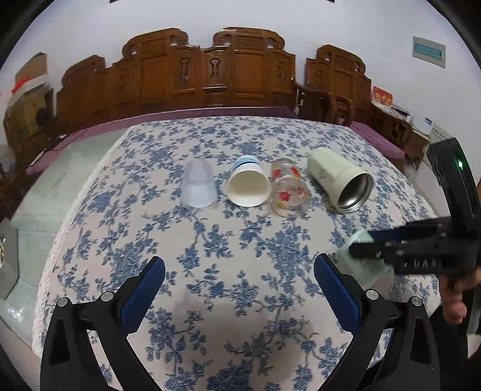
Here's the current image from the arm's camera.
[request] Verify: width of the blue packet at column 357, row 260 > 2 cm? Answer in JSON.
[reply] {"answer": null}
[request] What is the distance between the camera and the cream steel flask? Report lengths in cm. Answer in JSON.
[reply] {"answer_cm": 27.5}
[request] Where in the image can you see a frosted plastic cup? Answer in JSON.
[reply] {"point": [200, 185]}
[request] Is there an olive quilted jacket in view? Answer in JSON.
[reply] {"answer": false}
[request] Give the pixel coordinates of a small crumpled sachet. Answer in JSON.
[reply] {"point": null}
